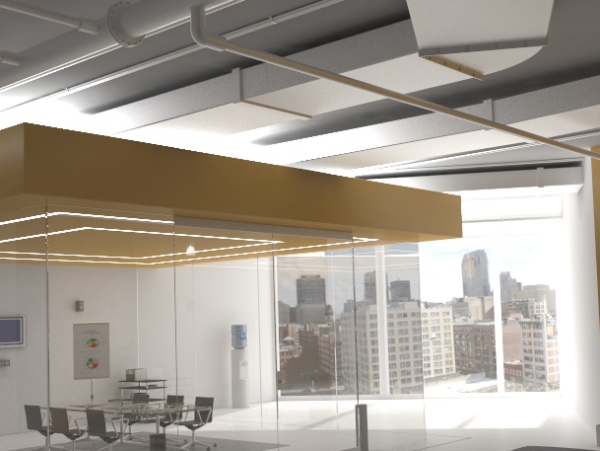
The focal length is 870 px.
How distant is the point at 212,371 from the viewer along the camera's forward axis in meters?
10.8

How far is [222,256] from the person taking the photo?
11.1m

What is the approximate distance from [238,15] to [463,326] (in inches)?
603

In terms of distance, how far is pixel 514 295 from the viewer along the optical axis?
21167 mm

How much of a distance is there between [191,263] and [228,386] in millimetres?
1623

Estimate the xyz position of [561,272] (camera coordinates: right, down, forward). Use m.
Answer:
(5.86, 1.06, 19.44)

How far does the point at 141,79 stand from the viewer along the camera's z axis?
9.12 meters

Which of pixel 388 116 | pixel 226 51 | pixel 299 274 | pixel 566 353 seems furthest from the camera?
pixel 566 353

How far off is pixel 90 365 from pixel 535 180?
27.5 feet

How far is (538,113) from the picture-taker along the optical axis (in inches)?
361

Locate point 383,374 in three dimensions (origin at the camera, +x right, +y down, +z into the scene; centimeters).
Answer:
(129, 229, 1332)

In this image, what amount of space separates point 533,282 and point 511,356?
73.9 inches

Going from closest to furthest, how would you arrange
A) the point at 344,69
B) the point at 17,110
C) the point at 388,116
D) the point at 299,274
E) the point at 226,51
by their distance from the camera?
the point at 344,69 < the point at 226,51 < the point at 17,110 < the point at 388,116 < the point at 299,274

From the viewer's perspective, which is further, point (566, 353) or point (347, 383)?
point (566, 353)

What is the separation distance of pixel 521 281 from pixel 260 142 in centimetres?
1092

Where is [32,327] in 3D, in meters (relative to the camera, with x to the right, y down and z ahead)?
(-2.84, 1.08, 9.31)

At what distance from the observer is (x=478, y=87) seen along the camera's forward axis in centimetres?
974

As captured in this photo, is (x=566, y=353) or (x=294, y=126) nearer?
(x=294, y=126)

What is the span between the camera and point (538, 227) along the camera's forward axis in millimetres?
21215

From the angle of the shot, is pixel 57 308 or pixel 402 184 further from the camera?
pixel 402 184

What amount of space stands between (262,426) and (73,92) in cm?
485

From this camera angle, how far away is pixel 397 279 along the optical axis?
13817mm

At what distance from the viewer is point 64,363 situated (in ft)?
30.3
